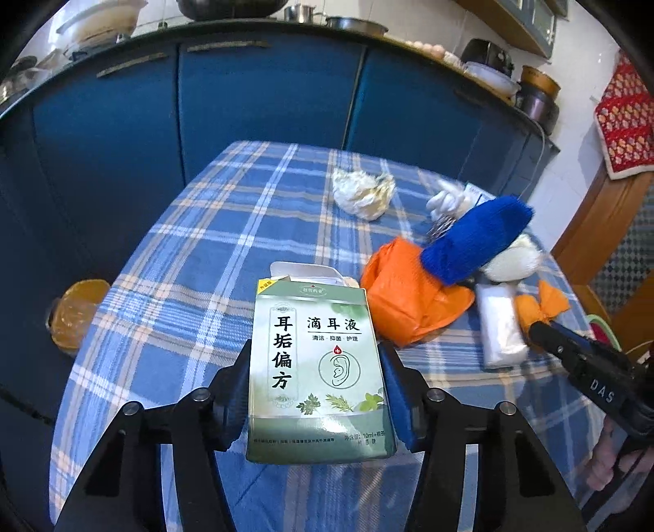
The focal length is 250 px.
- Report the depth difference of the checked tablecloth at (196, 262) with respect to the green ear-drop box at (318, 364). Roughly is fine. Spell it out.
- Eight centimetres
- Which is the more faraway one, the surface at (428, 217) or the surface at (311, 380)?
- The surface at (428, 217)
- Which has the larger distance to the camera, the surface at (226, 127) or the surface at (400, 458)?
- The surface at (226, 127)
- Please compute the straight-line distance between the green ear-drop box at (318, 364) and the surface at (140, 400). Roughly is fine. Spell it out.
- Eleven centimetres
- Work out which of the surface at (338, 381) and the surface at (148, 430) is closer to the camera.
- The surface at (148, 430)
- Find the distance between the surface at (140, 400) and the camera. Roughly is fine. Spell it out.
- Eleven centimetres
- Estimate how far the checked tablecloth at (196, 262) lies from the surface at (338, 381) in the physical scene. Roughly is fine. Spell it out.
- Fifteen centimetres
